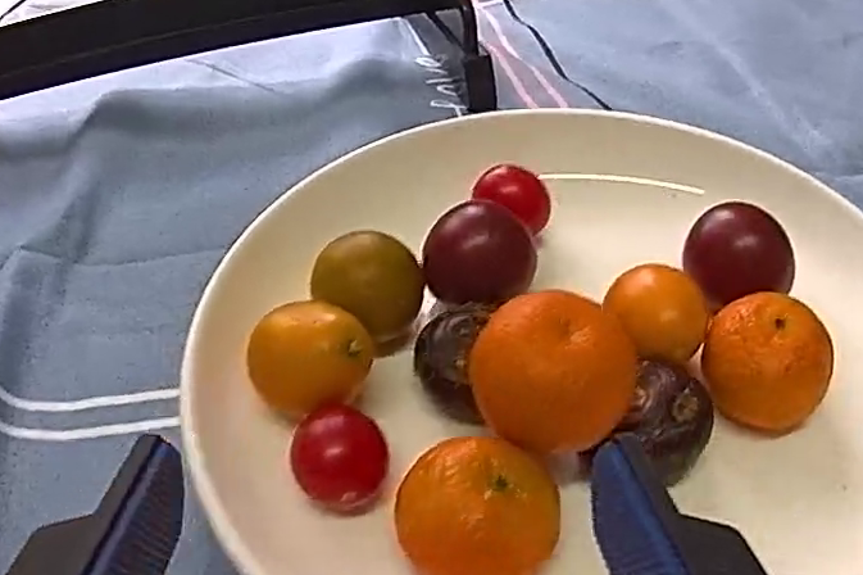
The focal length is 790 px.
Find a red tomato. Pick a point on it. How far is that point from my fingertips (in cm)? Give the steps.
Where the fingertips would meet: at (383, 459), depth ≈ 13.1 cm
Red tomato: at (335, 449), depth ≈ 21.1 cm
Ahead = object depth - fingertip depth = 21.1 - 13.1 = 8.0 cm
Right of the fingertips ≈ -1.3 cm
Down from the fingertips ≈ 1.9 cm
Total distance = √(ahead² + right² + down²) = √(8.0² + (-1.3)² + 1.9²) = 8.3 cm
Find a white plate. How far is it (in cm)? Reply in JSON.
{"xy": [855, 507], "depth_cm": 20.1}
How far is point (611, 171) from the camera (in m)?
0.32
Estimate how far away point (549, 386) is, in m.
0.20
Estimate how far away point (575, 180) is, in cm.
32.4
